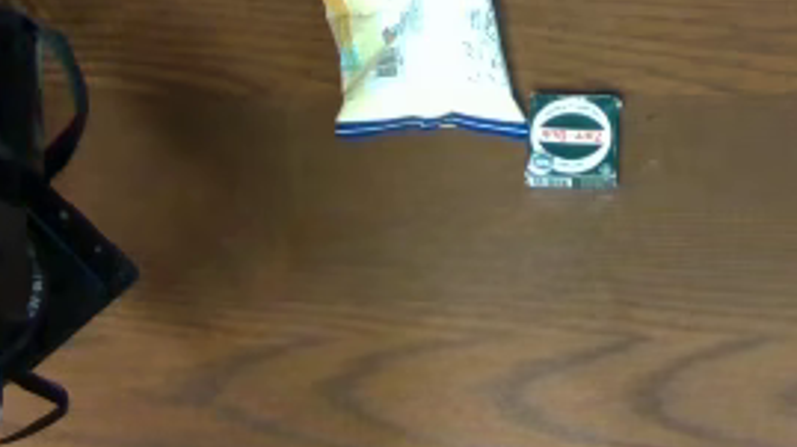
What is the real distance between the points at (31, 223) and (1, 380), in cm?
6.6
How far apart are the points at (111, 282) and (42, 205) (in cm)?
4.6
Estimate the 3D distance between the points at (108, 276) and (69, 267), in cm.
2.7
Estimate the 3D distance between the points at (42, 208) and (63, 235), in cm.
1.7
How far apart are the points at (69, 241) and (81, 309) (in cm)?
3.9
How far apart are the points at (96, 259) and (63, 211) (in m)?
0.03
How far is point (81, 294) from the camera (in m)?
0.57
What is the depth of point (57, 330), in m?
0.56
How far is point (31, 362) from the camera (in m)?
0.56
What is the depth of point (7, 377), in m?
0.55
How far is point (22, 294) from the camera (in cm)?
43.7
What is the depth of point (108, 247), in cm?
59.9
